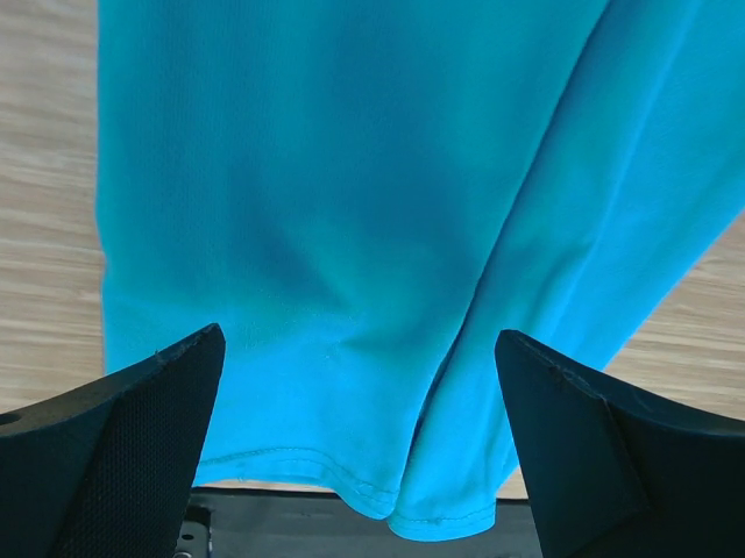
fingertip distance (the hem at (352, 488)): 10.7 centimetres.
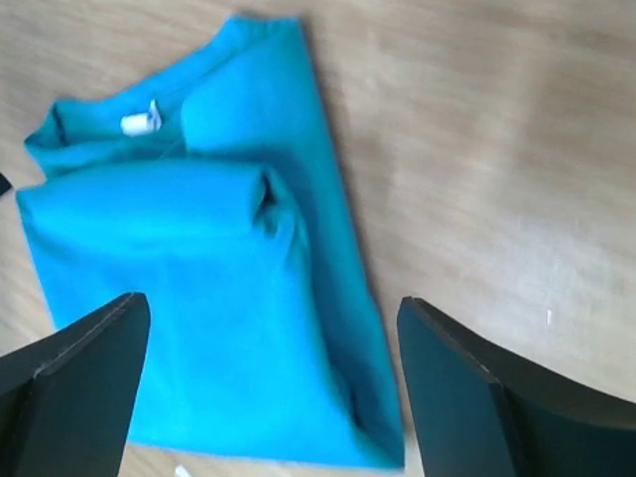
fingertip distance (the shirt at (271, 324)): 9.3 centimetres.
